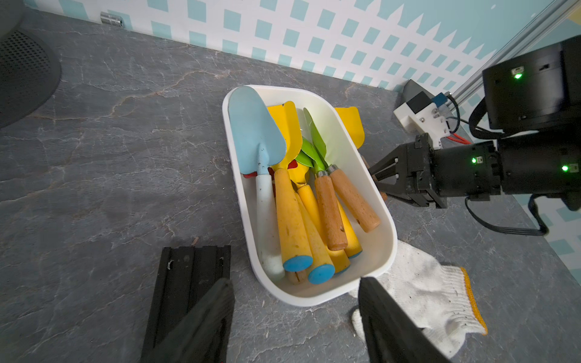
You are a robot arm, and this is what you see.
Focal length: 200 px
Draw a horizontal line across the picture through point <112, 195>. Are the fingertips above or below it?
below

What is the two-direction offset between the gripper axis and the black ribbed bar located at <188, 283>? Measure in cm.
9.0 to the left and 6.8 down

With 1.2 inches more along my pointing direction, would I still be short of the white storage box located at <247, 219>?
yes

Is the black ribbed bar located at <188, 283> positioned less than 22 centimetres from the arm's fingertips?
yes

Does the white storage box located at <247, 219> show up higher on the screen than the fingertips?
yes

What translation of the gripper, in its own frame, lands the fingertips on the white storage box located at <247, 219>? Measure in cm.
3.9 to the left, 2.2 down and 7.7 forward

